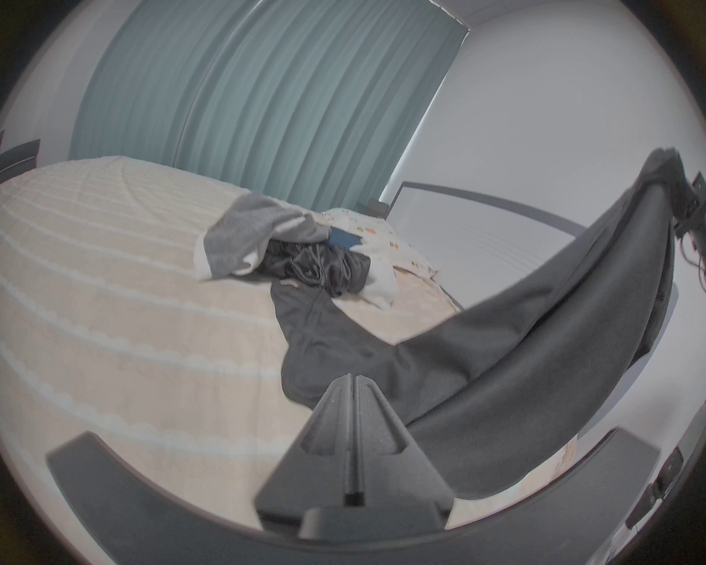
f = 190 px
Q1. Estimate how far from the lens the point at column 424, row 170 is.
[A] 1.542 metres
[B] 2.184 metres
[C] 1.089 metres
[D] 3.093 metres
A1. [C] 1.089 metres

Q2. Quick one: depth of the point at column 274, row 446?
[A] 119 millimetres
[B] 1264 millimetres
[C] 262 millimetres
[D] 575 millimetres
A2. [A] 119 millimetres

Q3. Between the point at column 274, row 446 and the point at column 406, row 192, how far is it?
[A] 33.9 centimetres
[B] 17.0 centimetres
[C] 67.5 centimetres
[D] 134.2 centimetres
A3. [D] 134.2 centimetres

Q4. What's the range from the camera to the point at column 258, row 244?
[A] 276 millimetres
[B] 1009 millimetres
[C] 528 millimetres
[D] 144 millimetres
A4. [A] 276 millimetres

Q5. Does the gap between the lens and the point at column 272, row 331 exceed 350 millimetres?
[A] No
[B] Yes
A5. [A] No

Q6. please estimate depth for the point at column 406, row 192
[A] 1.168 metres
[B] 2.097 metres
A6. [A] 1.168 metres

